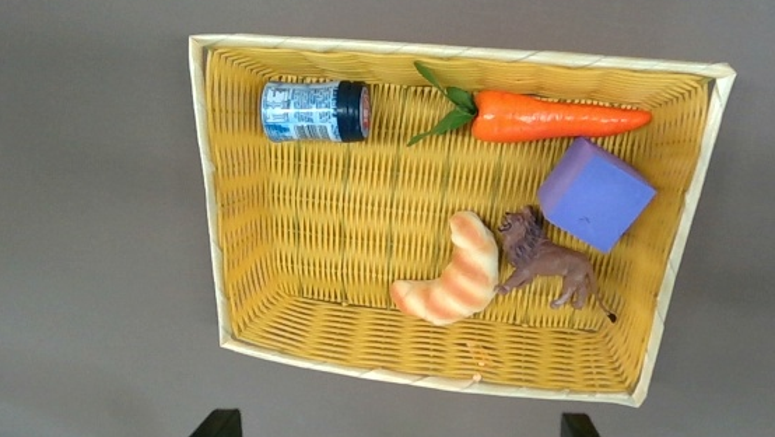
[request] Judging by the image, how wide do you think the yellow basket is?
[reply] 38.1 centimetres.
[request] Give me the range from the camera to the yellow basket.
[reply] 49.1 centimetres.
